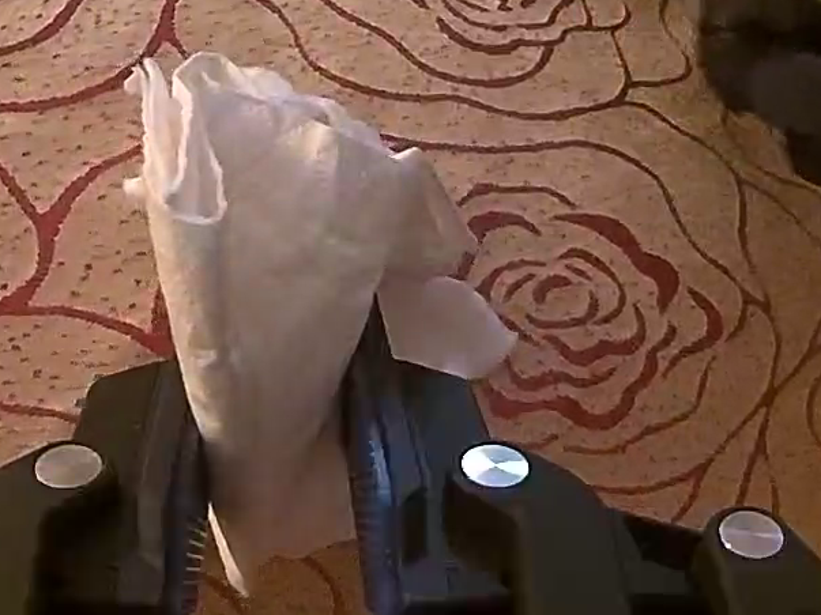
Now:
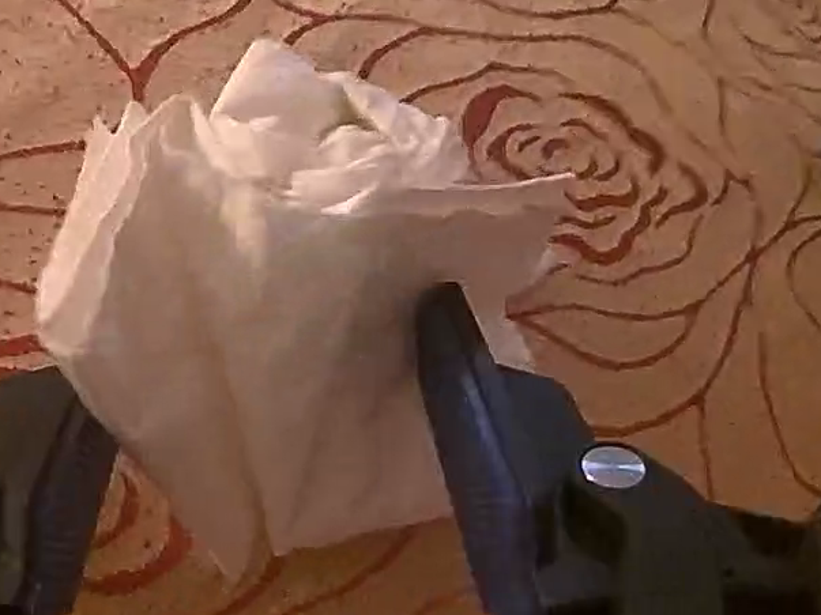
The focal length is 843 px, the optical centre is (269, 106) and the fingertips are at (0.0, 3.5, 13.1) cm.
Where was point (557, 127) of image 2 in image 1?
[554, 261]
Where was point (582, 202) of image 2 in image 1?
[577, 354]
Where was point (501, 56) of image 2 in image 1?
[491, 174]
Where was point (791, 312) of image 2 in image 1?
[810, 456]
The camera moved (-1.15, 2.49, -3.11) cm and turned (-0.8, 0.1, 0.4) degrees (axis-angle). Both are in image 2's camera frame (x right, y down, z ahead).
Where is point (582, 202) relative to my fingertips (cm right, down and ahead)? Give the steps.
Same point in image 1: (577, 354)
Lens distortion: too large to triangulate
Depth ~ 18.9 cm
Right of the camera ~ 7.4 cm
Down from the camera ~ 2.3 cm
From the fingertips = (right, down, depth) - fingertips = (7.4, 2.3, 18.9) - (0.0, 3.5, 13.1) = (7.4, -1.2, 5.8) cm
Is that point where the fingertips would close? no
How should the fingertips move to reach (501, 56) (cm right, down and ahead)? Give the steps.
Same point in image 1: (491, 174)
Lens distortion: small
Without the rotation = (491, 174) rotated by (0.8, -0.1, -0.4) degrees = (490, 161)
Parallax in y = 161 - 56 = 105 px
Pixels from centre = 161 - 106 = 55 px
Depth = (focal length * move down - pixels from centre * move ahead) / parallax = (843 * 2.49 - 55 * (-3.11)) / 105 = (2099.07 - (-171.05)) / 105 = 2270.12 / 105 = 21.6 cm
Right of the camera ~ 6.1 cm
Down from the camera ~ -1.3 cm
From the fingertips = (right, down, depth) - fingertips = (6.1, -1.3, 21.6) - (0.0, 3.5, 13.1) = (6.1, -4.8, 8.5) cm
Is that point where the fingertips would close? no
